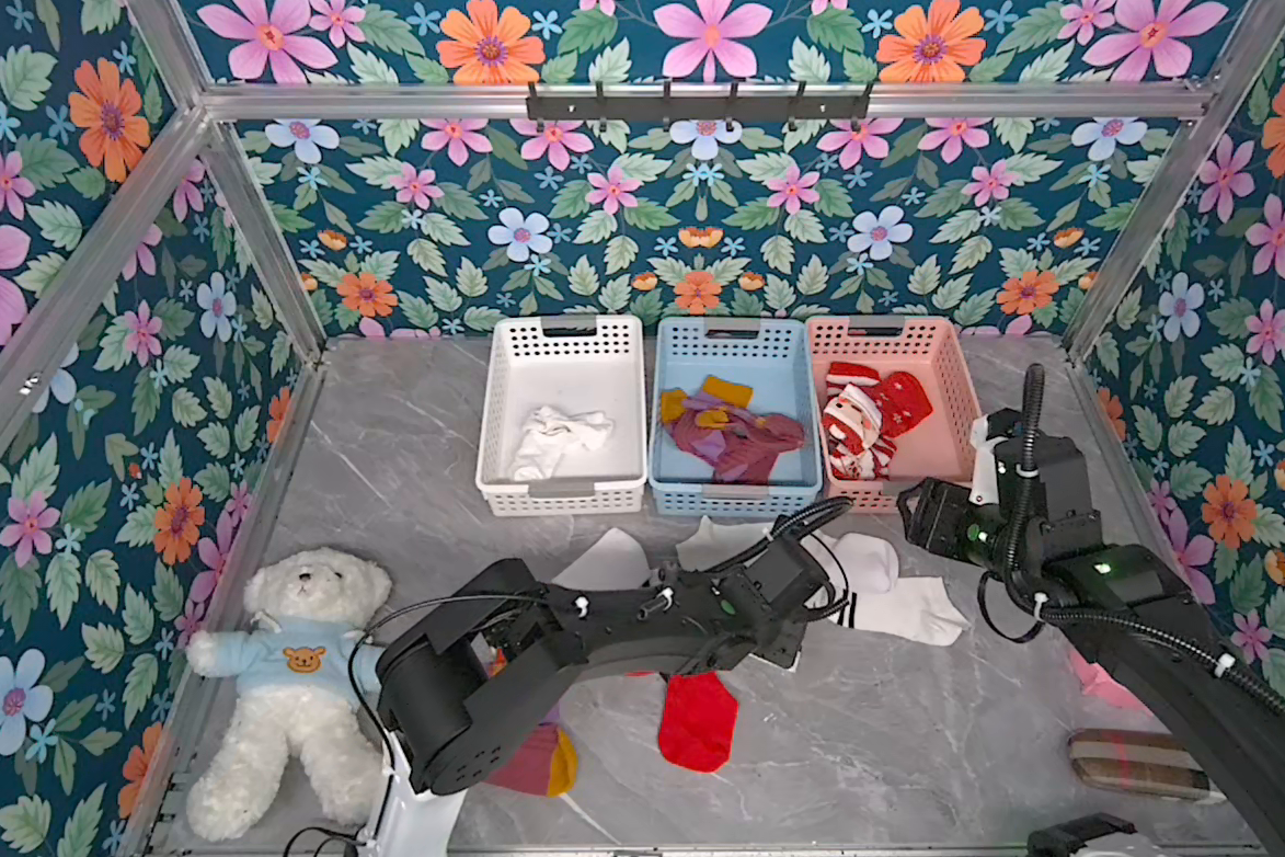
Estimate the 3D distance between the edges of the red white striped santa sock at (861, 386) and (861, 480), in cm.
12.1
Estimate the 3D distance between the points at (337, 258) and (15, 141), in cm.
44.6
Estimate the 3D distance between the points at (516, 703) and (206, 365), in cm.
75.4
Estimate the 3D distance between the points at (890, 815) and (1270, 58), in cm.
91.7
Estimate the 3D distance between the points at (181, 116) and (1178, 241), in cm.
124.3
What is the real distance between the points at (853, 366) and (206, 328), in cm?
87.1
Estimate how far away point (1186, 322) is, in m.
1.025
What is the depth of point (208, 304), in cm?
101.3
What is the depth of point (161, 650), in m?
0.915
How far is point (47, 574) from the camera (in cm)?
75.2
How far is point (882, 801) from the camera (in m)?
0.820
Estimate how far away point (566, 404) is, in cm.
113.4
